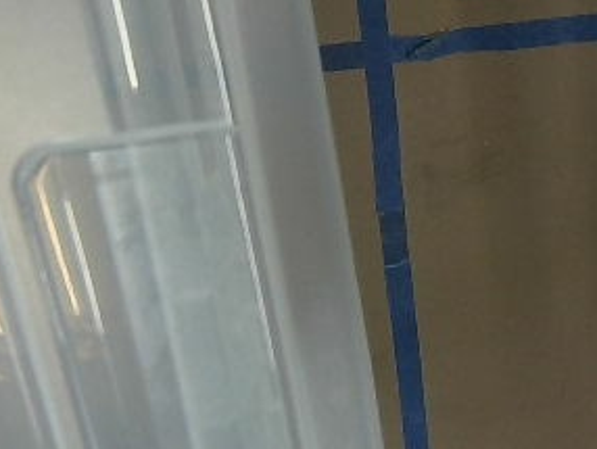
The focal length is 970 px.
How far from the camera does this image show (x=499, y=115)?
0.349 m

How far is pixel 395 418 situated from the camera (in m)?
0.405

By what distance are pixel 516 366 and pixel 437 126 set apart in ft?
0.357

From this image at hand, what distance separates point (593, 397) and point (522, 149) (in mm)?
115

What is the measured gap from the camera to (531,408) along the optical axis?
402mm

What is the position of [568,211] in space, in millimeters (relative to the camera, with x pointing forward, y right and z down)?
(364, 103, -4)

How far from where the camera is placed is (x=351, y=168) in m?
0.360

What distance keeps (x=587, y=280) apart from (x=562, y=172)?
0.048 meters

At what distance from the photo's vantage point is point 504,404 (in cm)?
40.1

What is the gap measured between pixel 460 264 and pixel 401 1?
0.106m

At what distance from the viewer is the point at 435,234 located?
0.370 meters

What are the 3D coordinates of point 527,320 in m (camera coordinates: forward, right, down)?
(0.385, 0.091, 0.038)

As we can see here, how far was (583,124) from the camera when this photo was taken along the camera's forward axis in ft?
1.145

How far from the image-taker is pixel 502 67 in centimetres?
34.1

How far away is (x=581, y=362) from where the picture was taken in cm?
39.2

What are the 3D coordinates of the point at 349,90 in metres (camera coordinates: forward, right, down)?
(0.347, 0.018, -0.048)
